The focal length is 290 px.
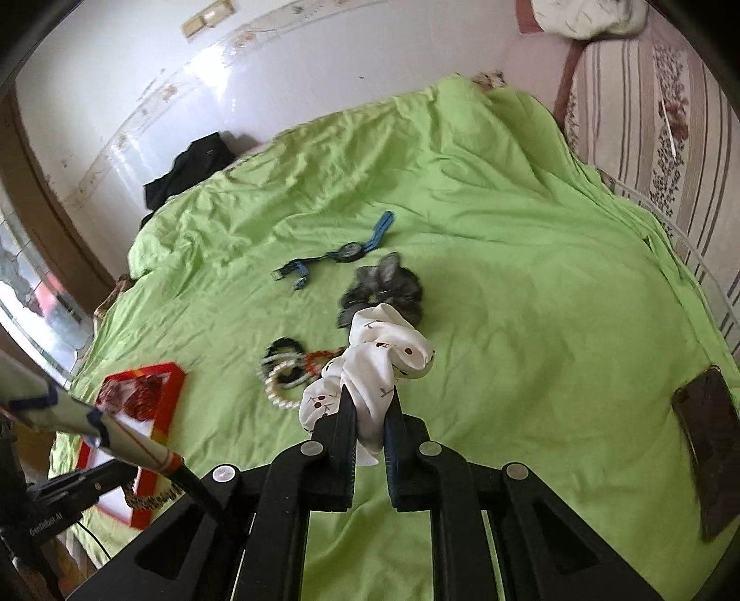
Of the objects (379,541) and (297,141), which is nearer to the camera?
(379,541)

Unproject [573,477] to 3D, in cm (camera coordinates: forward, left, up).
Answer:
(14.5, -15.6, -11.9)

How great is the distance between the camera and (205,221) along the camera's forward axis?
0.532 m

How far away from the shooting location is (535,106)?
0.352 metres

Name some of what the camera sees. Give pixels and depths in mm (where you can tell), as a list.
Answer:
- dark phone (707, 453)
- white dotted scrunchie (374, 370): 109 mm

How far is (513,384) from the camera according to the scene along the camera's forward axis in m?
0.208

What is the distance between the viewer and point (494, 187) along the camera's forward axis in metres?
0.340

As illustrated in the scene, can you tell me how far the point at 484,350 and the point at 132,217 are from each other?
1.297 metres

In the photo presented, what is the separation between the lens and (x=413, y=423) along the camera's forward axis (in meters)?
0.092

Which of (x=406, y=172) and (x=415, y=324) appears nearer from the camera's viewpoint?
(x=415, y=324)

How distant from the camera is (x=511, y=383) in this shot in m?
0.210

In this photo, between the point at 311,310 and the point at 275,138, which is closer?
the point at 311,310

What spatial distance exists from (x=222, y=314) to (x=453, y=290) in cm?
36.2

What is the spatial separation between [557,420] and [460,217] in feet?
0.938

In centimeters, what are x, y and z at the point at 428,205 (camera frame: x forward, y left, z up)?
(39.4, -9.4, 17.0)

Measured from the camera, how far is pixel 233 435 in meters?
0.276

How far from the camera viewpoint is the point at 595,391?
176 millimetres

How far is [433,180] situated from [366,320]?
0.346 meters
